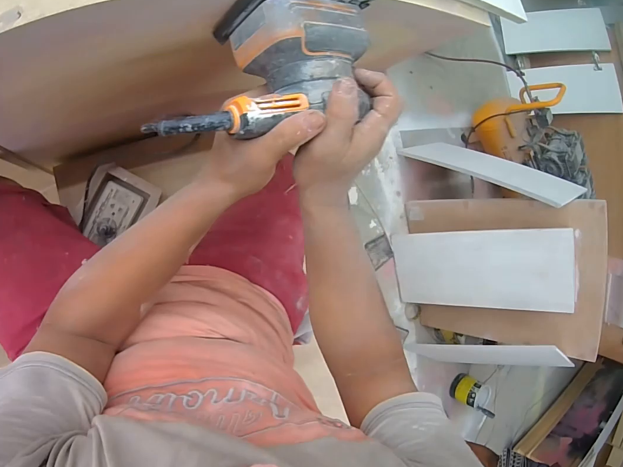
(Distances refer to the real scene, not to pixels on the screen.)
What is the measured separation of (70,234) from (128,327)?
0.214 meters

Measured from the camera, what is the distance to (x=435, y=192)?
63.07 inches

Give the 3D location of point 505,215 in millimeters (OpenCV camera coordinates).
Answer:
(704, -84, 1177)

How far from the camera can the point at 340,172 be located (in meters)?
0.276

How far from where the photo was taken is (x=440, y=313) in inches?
60.80

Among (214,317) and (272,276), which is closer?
(214,317)

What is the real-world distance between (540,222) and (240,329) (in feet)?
3.809

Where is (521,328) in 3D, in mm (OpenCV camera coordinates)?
(861, 350, 1251)

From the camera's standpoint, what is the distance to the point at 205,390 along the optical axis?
0.281 metres

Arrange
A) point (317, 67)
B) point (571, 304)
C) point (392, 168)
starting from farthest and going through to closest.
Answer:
point (392, 168) → point (571, 304) → point (317, 67)

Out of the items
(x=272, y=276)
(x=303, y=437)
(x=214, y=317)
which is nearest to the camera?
(x=303, y=437)

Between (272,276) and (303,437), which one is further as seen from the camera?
(272,276)

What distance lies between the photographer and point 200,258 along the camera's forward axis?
50.7cm

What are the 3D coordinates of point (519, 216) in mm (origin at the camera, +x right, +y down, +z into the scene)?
(739, -83, 1137)

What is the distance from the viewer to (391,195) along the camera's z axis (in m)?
1.495

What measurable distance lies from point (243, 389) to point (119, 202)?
43.7 centimetres

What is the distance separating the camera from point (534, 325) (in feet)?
3.911

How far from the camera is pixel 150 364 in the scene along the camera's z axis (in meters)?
0.281

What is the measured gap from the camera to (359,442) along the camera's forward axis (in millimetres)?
236

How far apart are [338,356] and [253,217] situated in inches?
10.06

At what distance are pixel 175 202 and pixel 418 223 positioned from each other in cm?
132.3

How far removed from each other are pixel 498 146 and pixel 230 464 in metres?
1.729
